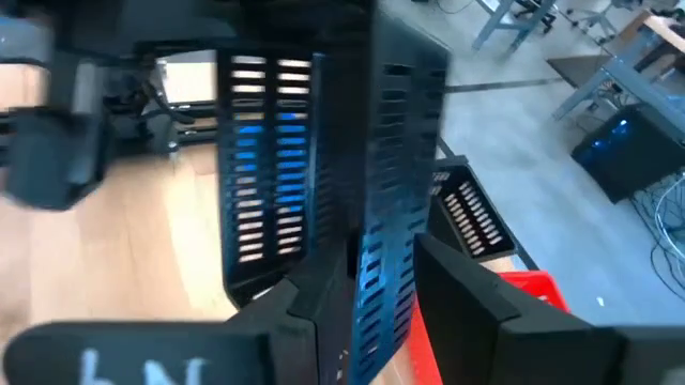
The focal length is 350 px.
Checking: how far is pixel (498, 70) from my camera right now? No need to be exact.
Pixel (498, 70) sits about 263 centimetres away.
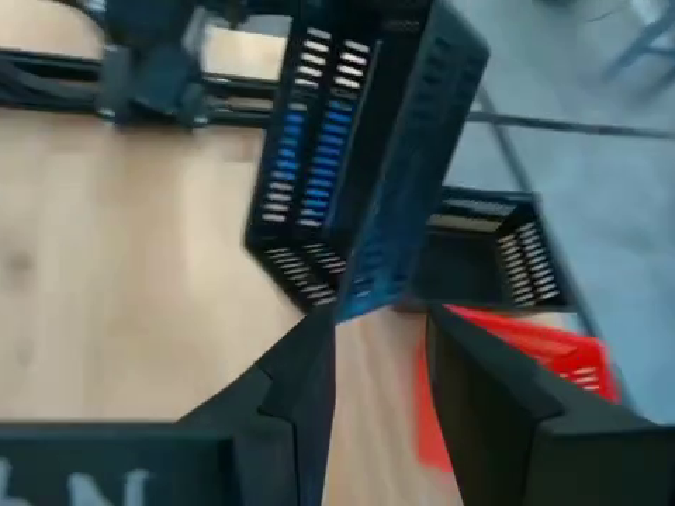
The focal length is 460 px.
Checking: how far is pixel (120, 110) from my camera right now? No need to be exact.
Pixel (120, 110) sits about 52 centimetres away.
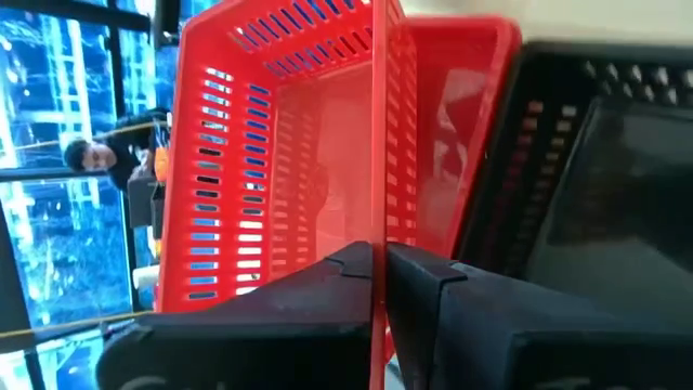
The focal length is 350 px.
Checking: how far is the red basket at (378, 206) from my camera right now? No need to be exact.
The red basket at (378, 206) sits about 10 centimetres away.
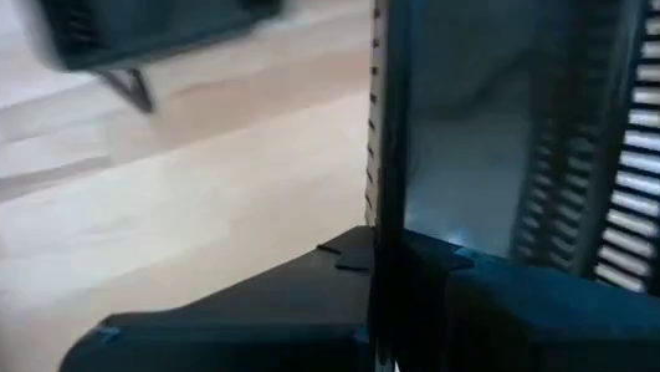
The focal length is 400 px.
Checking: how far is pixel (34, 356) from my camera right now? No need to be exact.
Pixel (34, 356) sits about 34 centimetres away.
